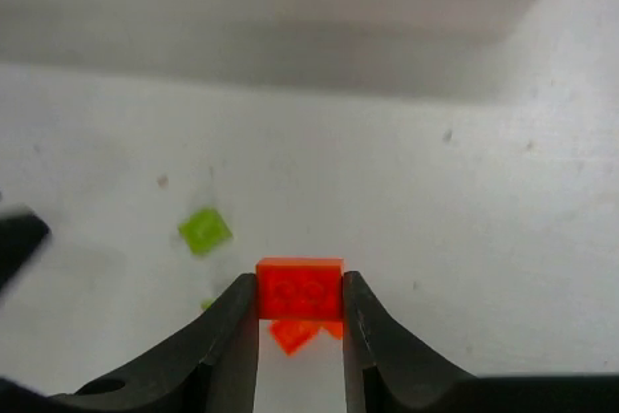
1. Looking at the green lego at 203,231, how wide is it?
0.020 m
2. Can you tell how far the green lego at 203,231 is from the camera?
0.240 m
